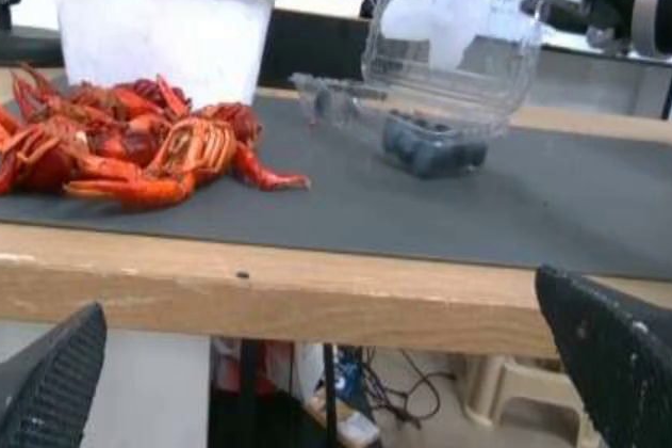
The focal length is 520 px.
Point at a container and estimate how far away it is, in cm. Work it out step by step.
Location: (131, 26)
Edges: (59, 30), (262, 49)
Size in the image = √((262 - 59)² + (49 - 30)²) = 204 px
Actual size ≈ 18.8 cm
Depth = focal length · actual size / size in the image = 520 · 18.8 / 204 = 47.9 cm
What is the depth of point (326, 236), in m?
0.282
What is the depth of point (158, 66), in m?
0.450
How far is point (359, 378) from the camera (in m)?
1.478
